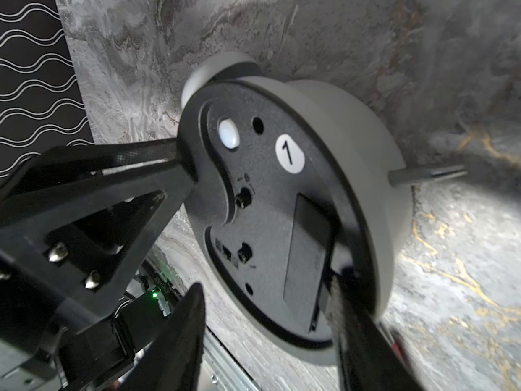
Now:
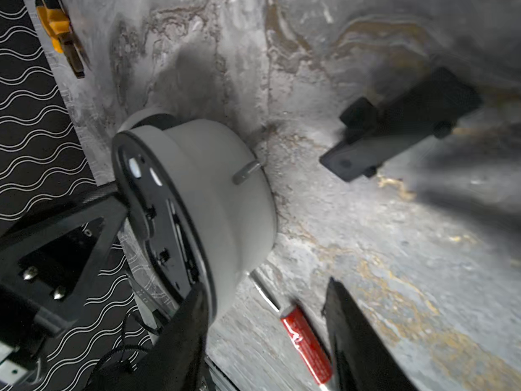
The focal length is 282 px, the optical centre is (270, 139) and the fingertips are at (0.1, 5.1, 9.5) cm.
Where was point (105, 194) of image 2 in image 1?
[165, 158]
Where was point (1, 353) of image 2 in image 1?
[11, 360]
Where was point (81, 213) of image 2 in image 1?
[135, 181]
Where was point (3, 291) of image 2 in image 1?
[18, 275]
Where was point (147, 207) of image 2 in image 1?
[234, 187]
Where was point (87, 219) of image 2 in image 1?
[142, 190]
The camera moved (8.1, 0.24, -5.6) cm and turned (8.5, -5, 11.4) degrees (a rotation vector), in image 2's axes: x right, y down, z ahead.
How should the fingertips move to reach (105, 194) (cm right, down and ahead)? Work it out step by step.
Match in image 1: (165, 158)
Lens distortion: small
Without the rotation = (165, 158) rotated by (-8.5, 5, -11.4) degrees = (200, 218)
Parallax in x = 200 - 105 = 95 px
Pixels from centre = 200 - 270 = -70 px
Depth = (focal length · move right - pixels from centre · move ahead) / parallax = (282 · 8.1 - (-70) · (-5.6)) / 95 = (2284.2 - 392) / 95 = 1892.2 / 95 = 19.9 cm
Right of the camera ≈ -11.6 cm
Down from the camera ≈ 3.7 cm
From the fingertips = (right, down, depth) - fingertips = (-11.6, 3.7, 19.9) - (0.1, 5.1, 9.5) = (-11.7, -1.4, 10.4) cm
Between the fingers? no
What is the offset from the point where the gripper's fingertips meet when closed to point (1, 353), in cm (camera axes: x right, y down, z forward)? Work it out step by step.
Match in image 1: (11, 360)
Lens distortion: small
Without the rotation = (11, 360) rotated by (-8.5, 5, -11.4) degrees = (74, 468)
Parallax in y = 468 - 353 = 115 px
Pixels from centre = 468 - 139 = 329 px
Depth = (focal length · move down - pixels from centre · move ahead) / parallax = (282 · 0.24 - 329 · (-5.6)) / 115 = (67.68 - (-1842.4)) / 115 = 1910.08 / 115 = 16.6 cm
Right of the camera ≈ -15.9 cm
Down from the camera ≈ 11.8 cm
From the fingertips = (right, down, depth) - fingertips = (-15.9, 11.8, 16.6) - (0.1, 5.1, 9.5) = (-16.0, 6.7, 7.1) cm
Between the fingers? no
